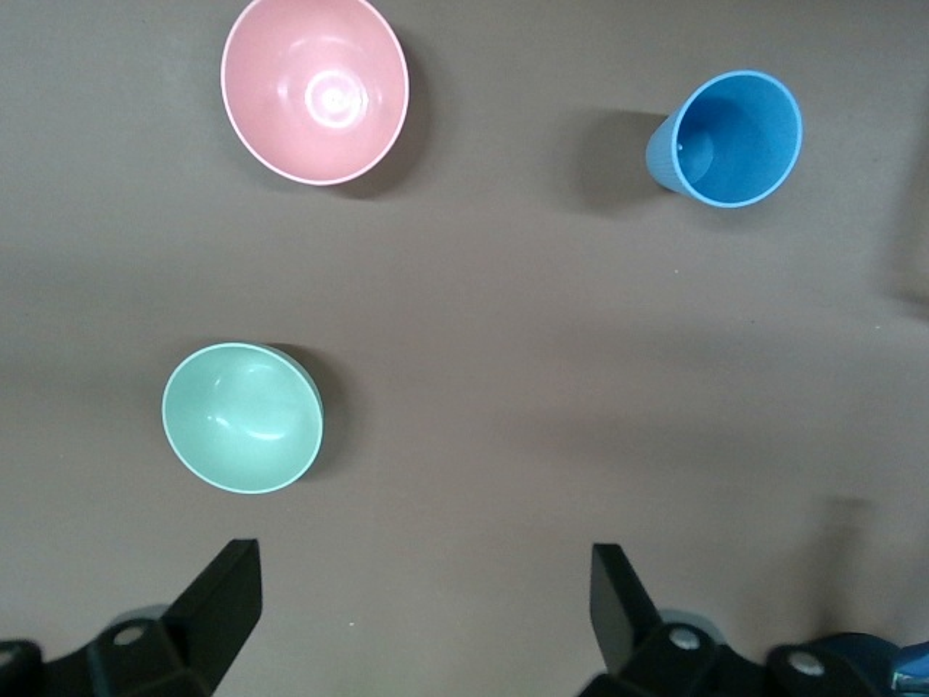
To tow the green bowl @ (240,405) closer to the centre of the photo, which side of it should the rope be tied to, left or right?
right
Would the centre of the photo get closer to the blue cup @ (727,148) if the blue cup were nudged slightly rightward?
no
